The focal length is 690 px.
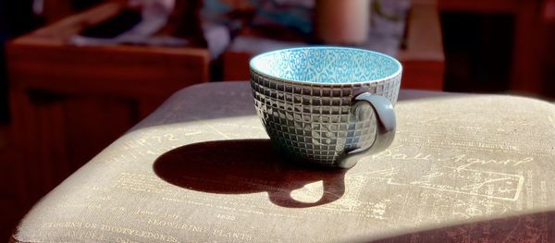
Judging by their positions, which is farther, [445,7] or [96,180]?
[445,7]

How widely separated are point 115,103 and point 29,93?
153mm

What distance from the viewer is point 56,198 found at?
467 millimetres

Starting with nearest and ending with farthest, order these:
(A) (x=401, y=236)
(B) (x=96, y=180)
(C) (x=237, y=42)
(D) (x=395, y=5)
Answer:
1. (A) (x=401, y=236)
2. (B) (x=96, y=180)
3. (C) (x=237, y=42)
4. (D) (x=395, y=5)

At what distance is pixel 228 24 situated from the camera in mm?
1276

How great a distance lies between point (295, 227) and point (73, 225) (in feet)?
0.45

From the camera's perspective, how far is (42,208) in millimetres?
457

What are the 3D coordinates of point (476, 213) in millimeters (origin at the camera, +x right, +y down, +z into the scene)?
(126, 58, 438)

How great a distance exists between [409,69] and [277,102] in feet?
1.98

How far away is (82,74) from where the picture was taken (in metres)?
1.14

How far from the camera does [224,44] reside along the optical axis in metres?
1.19

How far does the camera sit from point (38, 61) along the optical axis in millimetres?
1152

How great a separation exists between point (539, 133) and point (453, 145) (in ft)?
0.27

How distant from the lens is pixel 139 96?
113 centimetres

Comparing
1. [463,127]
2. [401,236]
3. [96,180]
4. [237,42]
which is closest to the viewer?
[401,236]

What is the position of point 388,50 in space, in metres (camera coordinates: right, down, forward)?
(0.17, -0.11, 1.08)

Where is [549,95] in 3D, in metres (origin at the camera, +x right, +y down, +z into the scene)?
(0.66, -0.06, 1.67)

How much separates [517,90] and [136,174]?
1125 millimetres

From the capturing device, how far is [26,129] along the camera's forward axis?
1174 mm

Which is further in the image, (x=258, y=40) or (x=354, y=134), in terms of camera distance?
(x=258, y=40)

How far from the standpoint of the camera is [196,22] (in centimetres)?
124

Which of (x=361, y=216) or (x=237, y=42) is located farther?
(x=237, y=42)

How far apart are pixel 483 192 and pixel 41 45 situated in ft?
2.87
